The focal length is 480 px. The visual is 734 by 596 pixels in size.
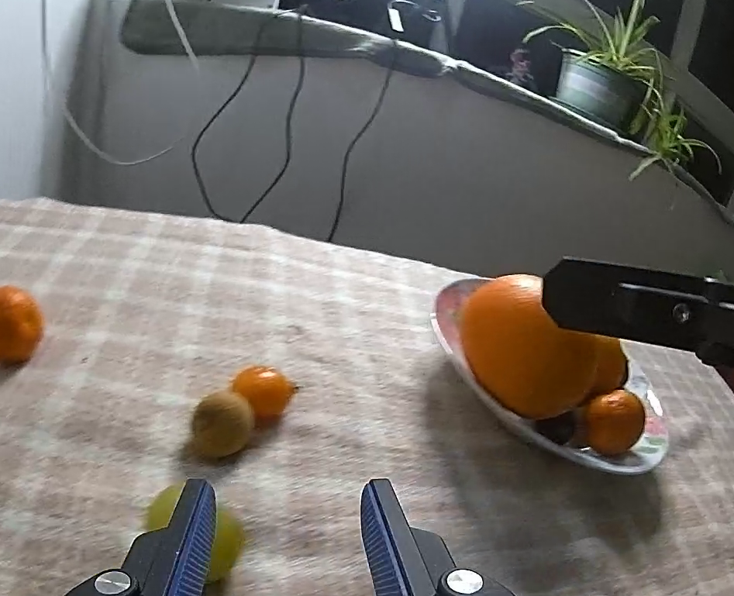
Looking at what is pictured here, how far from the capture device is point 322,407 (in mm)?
229

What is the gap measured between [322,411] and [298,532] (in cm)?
7.2

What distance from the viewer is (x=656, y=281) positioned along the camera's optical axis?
106 mm

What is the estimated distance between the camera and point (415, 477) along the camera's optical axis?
0.679ft

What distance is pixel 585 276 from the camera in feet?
0.382

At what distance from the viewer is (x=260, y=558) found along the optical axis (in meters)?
0.147

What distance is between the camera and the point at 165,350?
227 mm

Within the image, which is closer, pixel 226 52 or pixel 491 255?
pixel 226 52

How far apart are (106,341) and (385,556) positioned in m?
0.194

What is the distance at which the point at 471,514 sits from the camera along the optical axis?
19.4cm

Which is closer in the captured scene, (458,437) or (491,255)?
(458,437)

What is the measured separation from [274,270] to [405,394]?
13.3 cm

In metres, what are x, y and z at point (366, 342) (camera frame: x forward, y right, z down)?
(0.289, 0.000, 0.027)

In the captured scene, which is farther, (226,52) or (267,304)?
(226,52)

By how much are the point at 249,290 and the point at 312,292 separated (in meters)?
0.044

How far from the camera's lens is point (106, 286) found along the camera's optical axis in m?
0.256

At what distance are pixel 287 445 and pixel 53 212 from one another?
0.277 m

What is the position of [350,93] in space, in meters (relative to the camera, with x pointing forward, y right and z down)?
(0.581, -0.013, -0.267)

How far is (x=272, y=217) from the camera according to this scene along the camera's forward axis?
0.645 metres

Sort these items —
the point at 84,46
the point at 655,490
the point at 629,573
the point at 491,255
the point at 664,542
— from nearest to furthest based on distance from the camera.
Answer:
the point at 629,573, the point at 664,542, the point at 655,490, the point at 84,46, the point at 491,255

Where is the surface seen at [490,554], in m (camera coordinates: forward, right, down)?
(0.176, 0.056, 0.105)

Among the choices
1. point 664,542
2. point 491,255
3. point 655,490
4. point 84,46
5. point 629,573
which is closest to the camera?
point 629,573

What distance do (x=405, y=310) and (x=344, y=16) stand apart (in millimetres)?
1251
